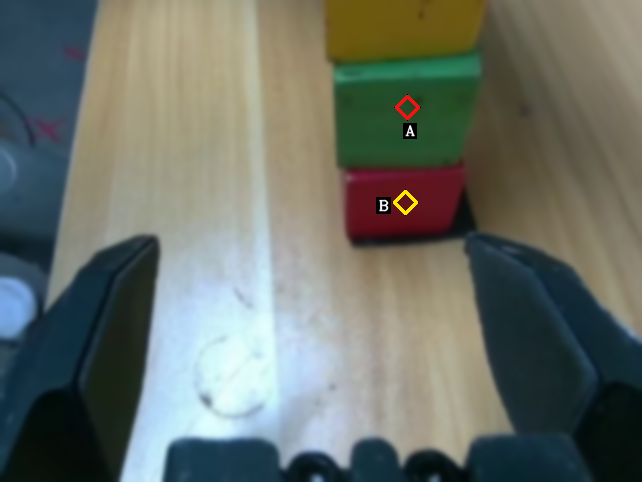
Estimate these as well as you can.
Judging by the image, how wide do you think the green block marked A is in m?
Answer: Maybe 0.039 metres.
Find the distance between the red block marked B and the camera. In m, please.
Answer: 0.190 metres from the camera.
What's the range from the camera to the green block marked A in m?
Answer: 0.154 metres or so.
